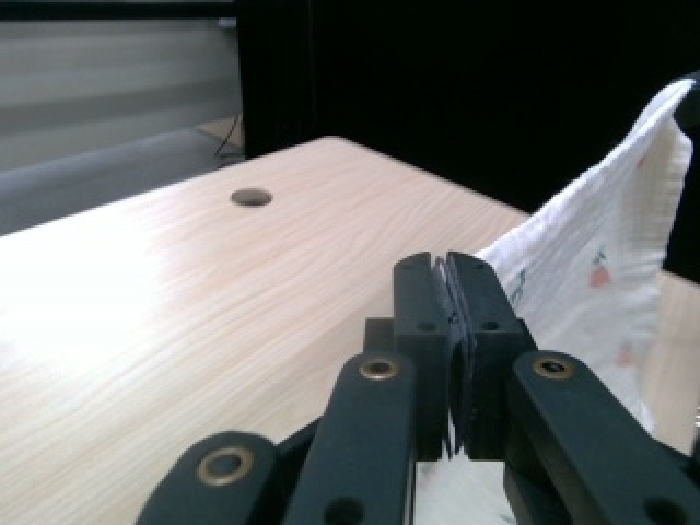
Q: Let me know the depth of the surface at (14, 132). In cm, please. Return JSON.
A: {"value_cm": 148}
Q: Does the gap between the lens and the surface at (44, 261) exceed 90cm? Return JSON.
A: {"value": false}
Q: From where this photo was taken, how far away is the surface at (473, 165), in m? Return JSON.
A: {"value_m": 1.35}
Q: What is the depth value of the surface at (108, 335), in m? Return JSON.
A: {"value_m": 0.39}
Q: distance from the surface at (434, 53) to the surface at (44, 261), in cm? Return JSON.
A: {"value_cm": 112}
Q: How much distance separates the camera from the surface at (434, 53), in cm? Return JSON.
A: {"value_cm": 128}
